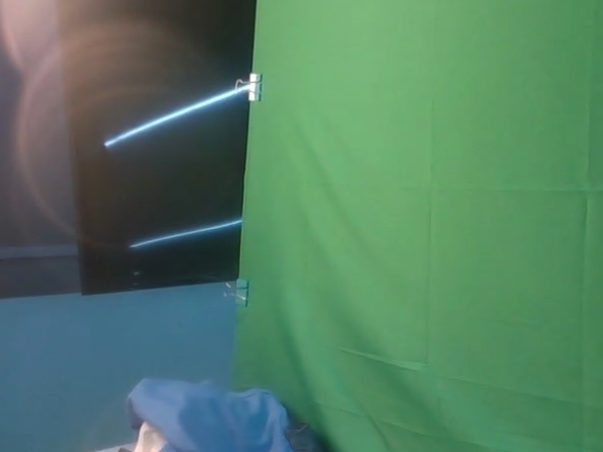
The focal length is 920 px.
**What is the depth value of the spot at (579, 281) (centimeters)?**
Looks like 82.1 cm.

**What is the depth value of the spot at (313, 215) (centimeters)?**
Looks like 107.7 cm.

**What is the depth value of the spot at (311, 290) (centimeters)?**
Looks like 108.1 cm.

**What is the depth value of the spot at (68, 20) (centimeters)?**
Looks like 163.6 cm.

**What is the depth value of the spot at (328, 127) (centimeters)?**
Looks like 105.7 cm.

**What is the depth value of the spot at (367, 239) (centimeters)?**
Looks like 101.6 cm.

